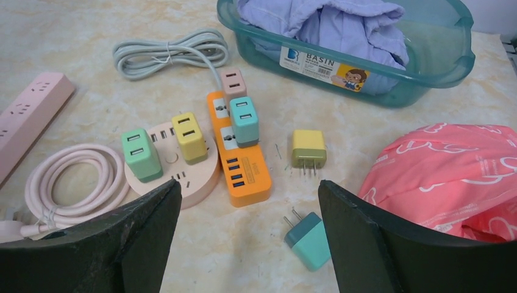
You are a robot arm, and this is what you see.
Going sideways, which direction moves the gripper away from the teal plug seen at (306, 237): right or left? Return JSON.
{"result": "left"}

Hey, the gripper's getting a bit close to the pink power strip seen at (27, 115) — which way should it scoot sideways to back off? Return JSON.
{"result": "right"}

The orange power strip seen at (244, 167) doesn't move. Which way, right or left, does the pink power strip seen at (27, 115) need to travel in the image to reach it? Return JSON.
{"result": "right"}

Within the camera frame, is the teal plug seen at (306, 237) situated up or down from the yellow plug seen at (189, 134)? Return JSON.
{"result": "down"}

